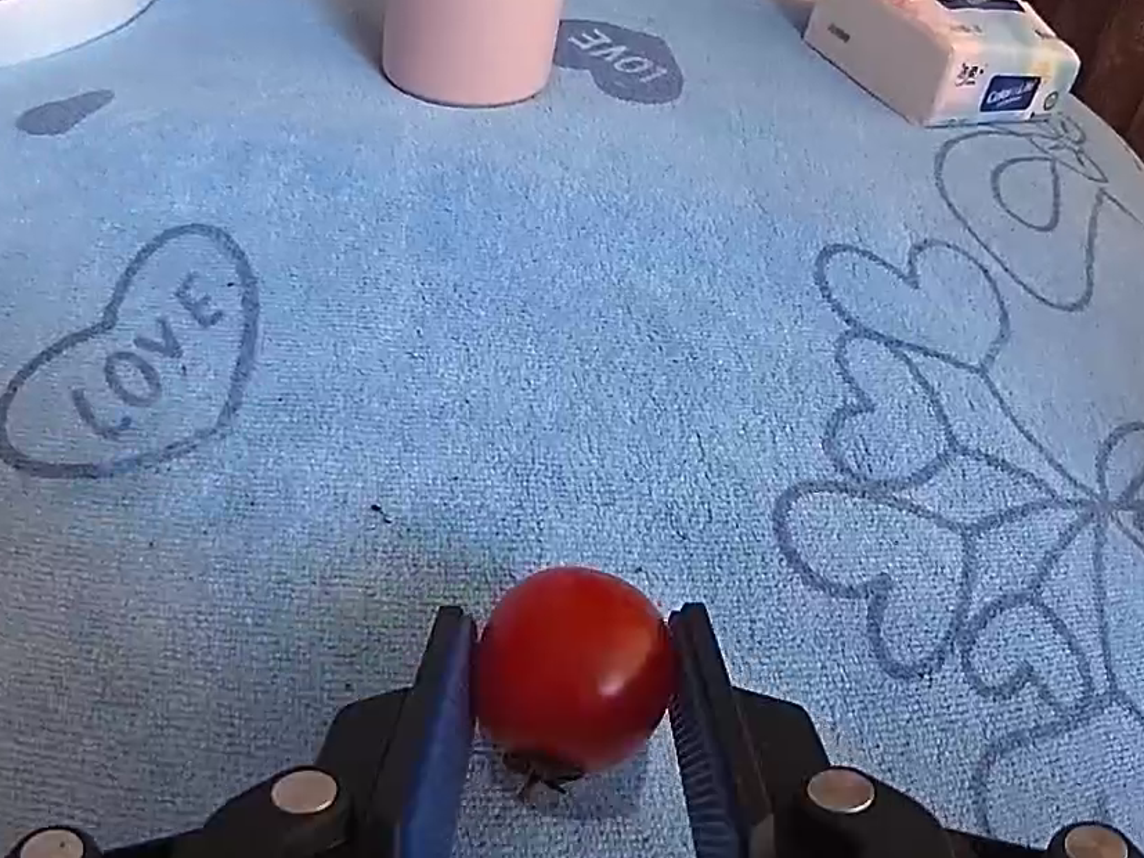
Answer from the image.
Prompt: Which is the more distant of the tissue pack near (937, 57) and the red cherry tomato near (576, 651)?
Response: The tissue pack

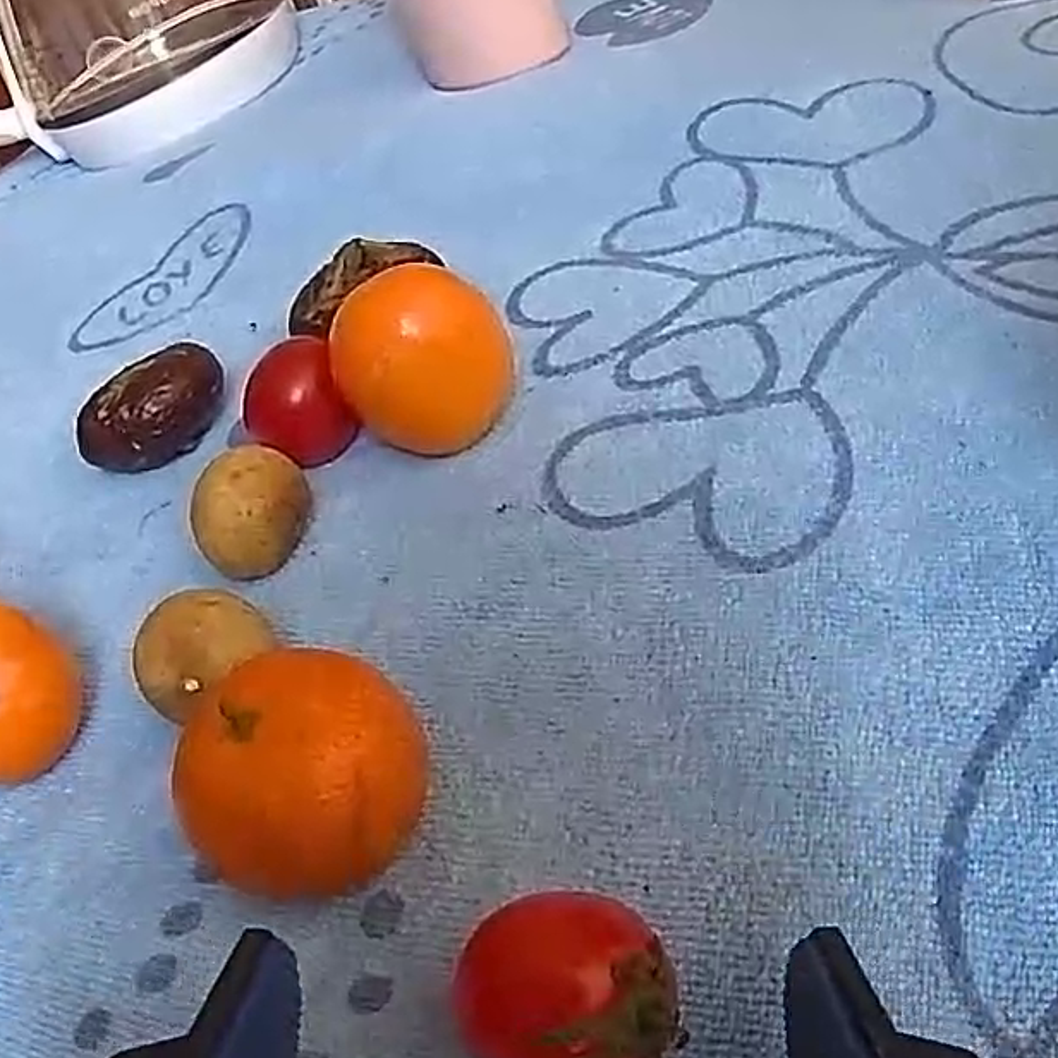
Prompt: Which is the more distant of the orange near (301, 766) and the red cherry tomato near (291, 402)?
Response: The red cherry tomato

